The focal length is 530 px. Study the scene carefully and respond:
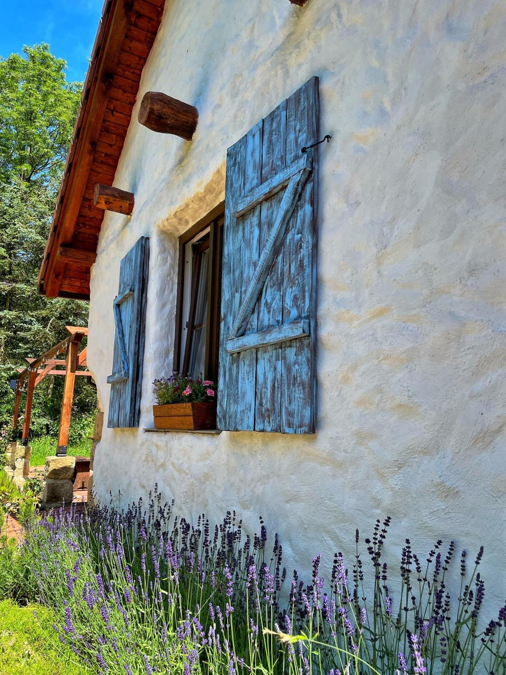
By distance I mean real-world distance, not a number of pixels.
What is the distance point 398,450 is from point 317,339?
2.04ft

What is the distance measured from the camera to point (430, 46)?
6.24 feet

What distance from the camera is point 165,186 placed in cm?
436

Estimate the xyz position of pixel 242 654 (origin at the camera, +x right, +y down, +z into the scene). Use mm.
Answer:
(-38, 1135, 1910)

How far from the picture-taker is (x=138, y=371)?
4445 mm

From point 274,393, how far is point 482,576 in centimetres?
114

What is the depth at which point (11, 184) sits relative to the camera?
18109 mm

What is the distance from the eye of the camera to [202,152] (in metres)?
3.73

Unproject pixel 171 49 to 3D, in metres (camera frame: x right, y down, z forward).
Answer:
(-0.72, -2.53, 4.70)

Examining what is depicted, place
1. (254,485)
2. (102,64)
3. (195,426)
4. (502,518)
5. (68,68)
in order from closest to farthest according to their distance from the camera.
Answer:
(502,518)
(254,485)
(195,426)
(102,64)
(68,68)

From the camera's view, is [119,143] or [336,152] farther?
[119,143]

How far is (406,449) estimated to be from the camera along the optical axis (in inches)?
71.5

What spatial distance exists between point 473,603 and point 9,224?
18133 millimetres

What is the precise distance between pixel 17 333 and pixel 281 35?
15.4m

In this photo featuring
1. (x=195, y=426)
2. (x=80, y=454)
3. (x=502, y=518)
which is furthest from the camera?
(x=80, y=454)

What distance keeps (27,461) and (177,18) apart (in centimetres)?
988

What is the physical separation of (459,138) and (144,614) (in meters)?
2.32

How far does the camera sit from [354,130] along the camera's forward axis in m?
2.24

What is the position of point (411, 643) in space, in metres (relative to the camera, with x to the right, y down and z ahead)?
(0.44, 0.86, 1.50)

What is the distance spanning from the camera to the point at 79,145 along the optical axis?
226 inches

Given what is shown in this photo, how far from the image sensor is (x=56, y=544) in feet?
12.2

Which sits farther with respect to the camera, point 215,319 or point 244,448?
point 215,319
